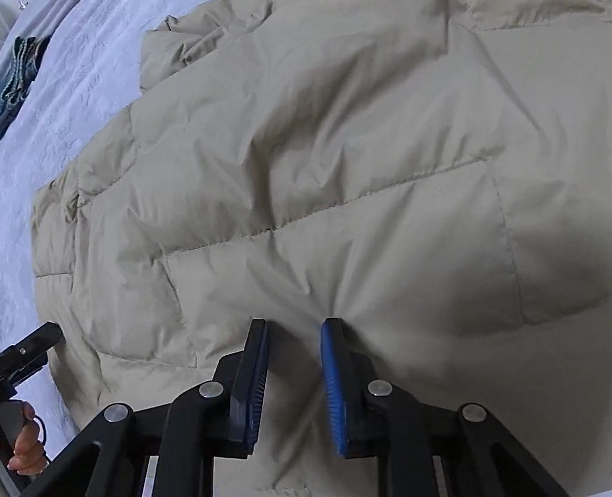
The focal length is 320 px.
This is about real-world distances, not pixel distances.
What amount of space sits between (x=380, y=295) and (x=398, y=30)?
9.5cm

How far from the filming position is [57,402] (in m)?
0.27

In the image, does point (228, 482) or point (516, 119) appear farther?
point (228, 482)

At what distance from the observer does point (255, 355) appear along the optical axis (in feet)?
0.29

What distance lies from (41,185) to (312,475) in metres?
0.43

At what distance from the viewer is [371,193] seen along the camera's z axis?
9.9 cm

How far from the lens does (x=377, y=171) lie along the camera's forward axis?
9.7 cm

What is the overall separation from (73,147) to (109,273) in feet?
0.83

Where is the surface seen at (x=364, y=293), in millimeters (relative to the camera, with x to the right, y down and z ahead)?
(18, 14, 96)

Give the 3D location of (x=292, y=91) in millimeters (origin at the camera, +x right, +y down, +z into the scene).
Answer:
(-4, -57, 104)

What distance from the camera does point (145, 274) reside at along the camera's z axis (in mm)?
131

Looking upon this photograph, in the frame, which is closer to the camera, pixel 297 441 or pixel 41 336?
pixel 297 441

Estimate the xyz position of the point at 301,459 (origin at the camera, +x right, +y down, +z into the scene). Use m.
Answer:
(-0.001, 0.083, 0.104)

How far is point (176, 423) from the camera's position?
6.0 cm

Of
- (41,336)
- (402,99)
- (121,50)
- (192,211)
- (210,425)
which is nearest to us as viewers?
(210,425)

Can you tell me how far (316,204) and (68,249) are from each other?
200mm

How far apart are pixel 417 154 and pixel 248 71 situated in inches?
3.09

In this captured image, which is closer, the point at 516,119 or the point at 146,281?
the point at 516,119

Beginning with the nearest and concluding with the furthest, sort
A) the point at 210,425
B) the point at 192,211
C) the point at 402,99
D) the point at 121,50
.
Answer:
the point at 210,425 < the point at 402,99 < the point at 192,211 < the point at 121,50

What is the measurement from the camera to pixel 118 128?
0.16 metres

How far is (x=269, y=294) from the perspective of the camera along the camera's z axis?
108mm

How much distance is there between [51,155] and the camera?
292mm

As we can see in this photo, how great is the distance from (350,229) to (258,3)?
17.5cm
